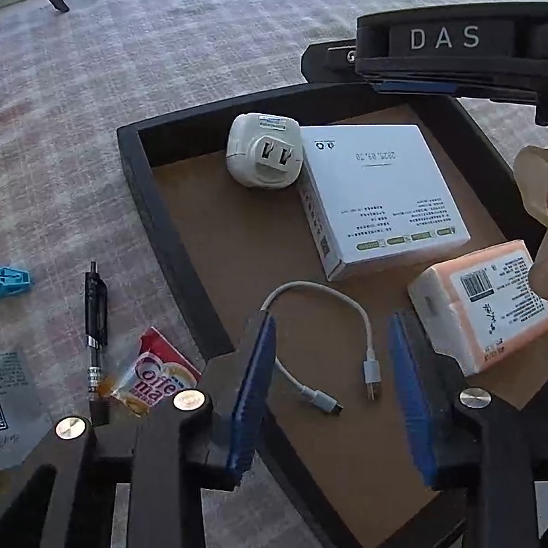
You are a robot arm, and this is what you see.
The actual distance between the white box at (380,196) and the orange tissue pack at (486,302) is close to 11.5 centimetres.
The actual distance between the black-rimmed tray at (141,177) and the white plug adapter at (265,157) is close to 8.6 centimetres.
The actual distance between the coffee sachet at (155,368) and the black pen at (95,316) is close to 5.2 centimetres.
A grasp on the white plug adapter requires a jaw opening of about 5.8 centimetres.
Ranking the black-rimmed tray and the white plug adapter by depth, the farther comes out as the white plug adapter.
